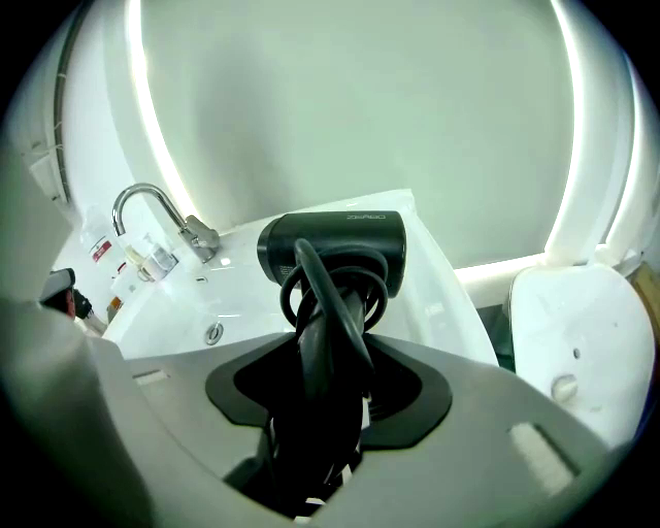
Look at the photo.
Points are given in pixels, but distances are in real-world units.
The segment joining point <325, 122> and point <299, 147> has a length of 90 millimeters.
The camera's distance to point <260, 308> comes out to 331 millimeters.
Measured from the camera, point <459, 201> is 356 millimeters away.
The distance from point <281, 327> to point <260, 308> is 68 millimeters.
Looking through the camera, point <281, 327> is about 306 millimeters away.
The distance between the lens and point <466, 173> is 303 millimeters.
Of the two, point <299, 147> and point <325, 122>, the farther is point <299, 147>.
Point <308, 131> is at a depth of 312 millimeters.
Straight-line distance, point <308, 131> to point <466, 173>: 422 millimeters.
